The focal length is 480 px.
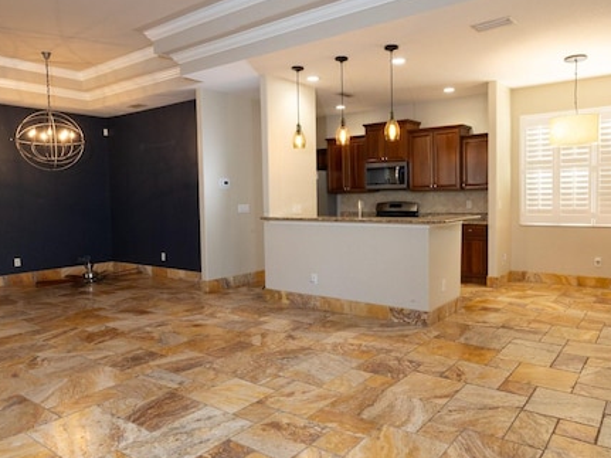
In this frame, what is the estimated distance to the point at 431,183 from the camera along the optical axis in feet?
24.3

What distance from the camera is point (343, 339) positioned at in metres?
4.43

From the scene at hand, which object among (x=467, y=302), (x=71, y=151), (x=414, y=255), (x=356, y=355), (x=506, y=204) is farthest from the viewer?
(x=71, y=151)

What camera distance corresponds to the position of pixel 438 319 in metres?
4.95

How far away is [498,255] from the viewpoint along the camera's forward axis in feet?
21.8

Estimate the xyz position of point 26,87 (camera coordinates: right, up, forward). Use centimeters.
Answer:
(-419, 214, 739)

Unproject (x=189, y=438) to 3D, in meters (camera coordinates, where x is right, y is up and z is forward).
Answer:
(-0.65, -1.17, 2.70)

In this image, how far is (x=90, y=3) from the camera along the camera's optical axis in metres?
4.91

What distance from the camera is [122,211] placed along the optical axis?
28.9 ft

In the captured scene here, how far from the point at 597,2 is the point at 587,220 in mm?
3550

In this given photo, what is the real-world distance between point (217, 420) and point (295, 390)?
24.1 inches

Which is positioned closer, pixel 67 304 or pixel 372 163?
pixel 67 304

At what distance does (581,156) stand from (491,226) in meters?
1.54

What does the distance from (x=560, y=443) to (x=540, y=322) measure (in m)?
2.53

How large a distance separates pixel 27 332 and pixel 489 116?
242 inches

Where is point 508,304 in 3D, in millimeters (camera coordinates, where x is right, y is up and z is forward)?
(2446, -906, 5606)

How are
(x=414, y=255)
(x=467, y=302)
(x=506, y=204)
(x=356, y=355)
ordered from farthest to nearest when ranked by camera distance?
(x=506, y=204)
(x=467, y=302)
(x=414, y=255)
(x=356, y=355)

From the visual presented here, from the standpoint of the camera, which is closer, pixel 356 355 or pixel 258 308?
pixel 356 355

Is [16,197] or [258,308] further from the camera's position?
[16,197]

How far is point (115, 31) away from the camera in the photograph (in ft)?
18.9

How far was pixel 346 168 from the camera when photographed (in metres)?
8.37

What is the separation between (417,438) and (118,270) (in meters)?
7.53

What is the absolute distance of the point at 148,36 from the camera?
5.93 metres
